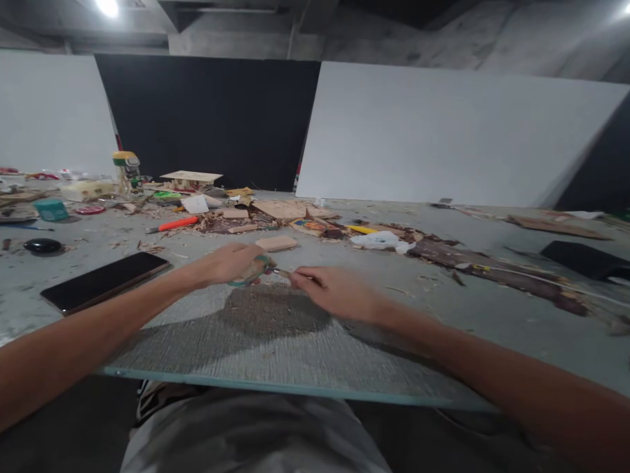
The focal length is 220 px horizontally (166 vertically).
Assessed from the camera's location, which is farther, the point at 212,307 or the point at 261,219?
the point at 261,219

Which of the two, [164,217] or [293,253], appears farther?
[164,217]

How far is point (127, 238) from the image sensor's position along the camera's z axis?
0.386 meters

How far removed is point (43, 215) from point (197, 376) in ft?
2.073

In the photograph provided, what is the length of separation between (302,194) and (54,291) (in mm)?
1540

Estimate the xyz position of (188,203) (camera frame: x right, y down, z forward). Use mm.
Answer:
(-382, -136, 596)

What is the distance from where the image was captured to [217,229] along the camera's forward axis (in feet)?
1.694

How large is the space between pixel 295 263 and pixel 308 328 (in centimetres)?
16.6

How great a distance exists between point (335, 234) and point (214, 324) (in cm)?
41.2

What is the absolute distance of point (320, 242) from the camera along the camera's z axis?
0.550m

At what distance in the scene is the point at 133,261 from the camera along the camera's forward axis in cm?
32.3

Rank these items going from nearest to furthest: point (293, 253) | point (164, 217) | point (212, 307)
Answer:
point (212, 307) → point (293, 253) → point (164, 217)

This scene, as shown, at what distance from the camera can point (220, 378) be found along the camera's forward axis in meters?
0.196

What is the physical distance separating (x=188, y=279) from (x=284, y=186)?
4.814 feet

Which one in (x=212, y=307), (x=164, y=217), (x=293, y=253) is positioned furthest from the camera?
(x=164, y=217)

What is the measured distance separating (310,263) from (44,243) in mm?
526

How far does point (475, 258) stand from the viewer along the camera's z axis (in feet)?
1.995

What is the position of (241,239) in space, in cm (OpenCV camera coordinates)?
(-16.7, 0.9, 48.9)

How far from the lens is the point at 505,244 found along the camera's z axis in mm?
757

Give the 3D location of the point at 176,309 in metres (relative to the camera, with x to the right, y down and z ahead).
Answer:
(-0.180, 0.132, 0.252)

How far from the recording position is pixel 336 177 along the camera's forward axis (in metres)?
1.762

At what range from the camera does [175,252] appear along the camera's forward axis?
37.6cm
